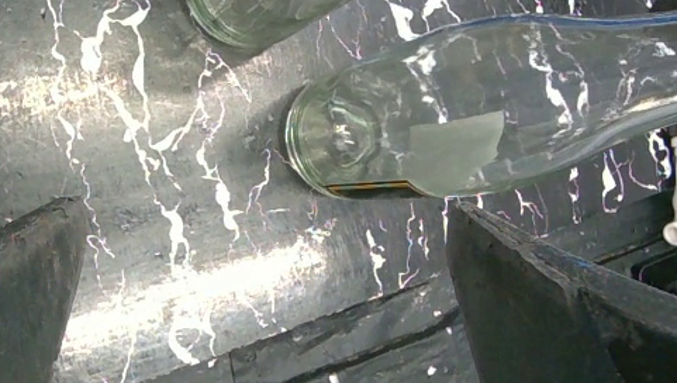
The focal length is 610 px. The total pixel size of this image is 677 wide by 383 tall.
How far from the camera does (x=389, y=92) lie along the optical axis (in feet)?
0.928

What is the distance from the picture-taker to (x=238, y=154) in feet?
1.208

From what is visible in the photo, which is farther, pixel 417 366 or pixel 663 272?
pixel 663 272

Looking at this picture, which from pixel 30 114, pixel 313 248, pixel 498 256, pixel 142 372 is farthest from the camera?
pixel 313 248

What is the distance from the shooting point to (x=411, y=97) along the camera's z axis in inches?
10.75

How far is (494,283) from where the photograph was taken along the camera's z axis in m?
0.126

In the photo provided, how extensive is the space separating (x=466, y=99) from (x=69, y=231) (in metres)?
0.170

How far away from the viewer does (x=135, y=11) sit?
33.7cm

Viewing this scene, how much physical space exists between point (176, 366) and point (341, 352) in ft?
0.370

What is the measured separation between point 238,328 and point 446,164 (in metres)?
0.168

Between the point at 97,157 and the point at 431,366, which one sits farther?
the point at 431,366

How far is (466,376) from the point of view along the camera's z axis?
1.490ft

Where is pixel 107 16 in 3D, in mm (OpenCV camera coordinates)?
(-132, -100, 328)

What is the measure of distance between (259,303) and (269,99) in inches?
4.96

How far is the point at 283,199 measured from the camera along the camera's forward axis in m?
0.383

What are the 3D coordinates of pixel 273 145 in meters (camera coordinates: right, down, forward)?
(-0.041, -0.029, 0.381)

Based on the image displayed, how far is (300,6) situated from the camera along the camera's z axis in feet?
0.948

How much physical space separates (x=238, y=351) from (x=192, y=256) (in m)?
0.066

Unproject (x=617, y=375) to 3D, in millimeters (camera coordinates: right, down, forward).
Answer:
(36, 24, 86)

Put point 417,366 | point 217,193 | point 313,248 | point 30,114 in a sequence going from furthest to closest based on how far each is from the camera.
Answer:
1. point 417,366
2. point 313,248
3. point 217,193
4. point 30,114

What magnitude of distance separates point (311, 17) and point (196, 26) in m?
0.090

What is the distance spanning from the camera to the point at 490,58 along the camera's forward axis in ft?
0.798

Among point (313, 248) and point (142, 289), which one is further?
point (313, 248)
